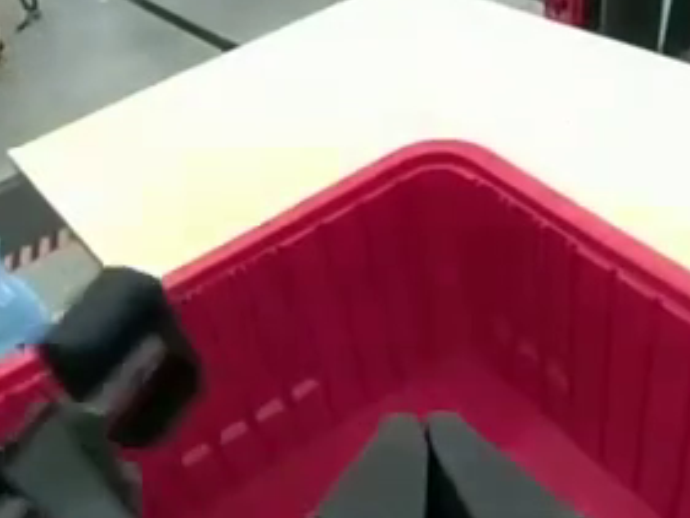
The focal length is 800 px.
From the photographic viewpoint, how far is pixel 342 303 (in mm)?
571

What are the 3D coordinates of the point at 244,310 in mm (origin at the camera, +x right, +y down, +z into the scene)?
(-67, 35, 529)

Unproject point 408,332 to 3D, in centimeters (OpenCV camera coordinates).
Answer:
(4.9, 5.8, 61.6)

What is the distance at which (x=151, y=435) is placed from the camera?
0.28m

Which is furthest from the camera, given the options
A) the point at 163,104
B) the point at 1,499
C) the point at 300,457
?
the point at 163,104

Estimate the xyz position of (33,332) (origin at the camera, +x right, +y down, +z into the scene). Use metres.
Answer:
(-0.229, 0.055, 0.579)

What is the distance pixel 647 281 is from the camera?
435mm

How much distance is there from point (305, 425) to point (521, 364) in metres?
0.17

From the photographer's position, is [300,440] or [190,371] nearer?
[190,371]

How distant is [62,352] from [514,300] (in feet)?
1.21

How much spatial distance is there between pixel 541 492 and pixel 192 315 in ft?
1.46

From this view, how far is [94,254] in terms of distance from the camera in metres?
0.90

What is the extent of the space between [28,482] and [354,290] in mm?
360

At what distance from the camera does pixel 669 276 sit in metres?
0.43

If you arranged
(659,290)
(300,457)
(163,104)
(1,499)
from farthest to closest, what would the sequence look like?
(163,104), (300,457), (659,290), (1,499)

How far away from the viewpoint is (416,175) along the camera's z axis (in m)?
0.56

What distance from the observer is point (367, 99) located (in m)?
1.05

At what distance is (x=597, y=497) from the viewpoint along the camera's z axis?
0.53 meters

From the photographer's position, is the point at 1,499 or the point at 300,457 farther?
the point at 300,457

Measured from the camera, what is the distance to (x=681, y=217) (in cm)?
74.3

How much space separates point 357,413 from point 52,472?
406 millimetres

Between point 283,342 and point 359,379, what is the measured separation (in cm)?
8.3

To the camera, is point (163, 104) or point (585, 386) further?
point (163, 104)
